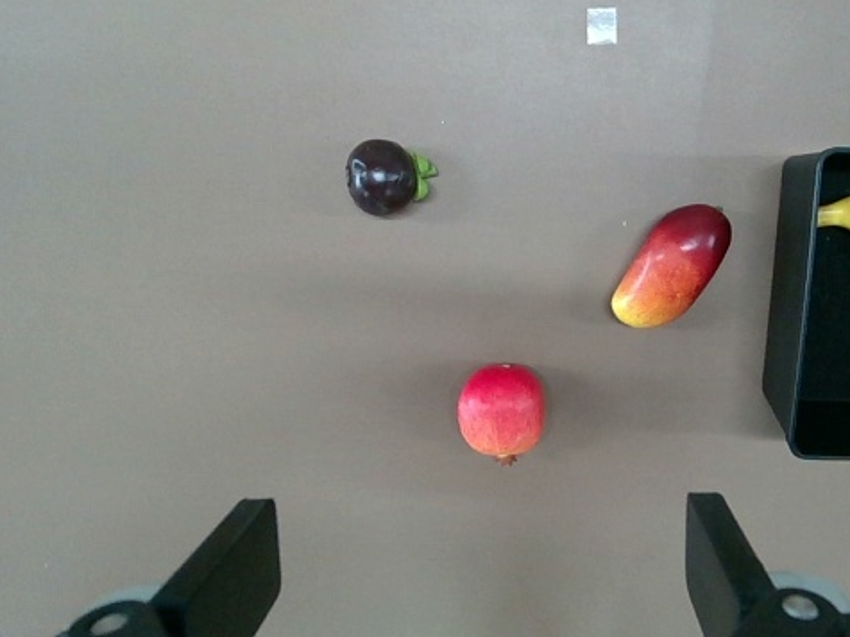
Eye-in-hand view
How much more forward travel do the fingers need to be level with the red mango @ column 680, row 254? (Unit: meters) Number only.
0.395
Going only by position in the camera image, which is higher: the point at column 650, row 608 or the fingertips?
the fingertips
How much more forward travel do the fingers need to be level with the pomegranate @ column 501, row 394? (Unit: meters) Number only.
0.404
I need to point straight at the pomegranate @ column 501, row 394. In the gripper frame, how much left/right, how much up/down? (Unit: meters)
0.014 to the left, then 0.094 down
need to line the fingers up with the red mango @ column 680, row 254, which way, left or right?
right
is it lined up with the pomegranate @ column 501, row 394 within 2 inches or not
no
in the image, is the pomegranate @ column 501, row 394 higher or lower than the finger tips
higher
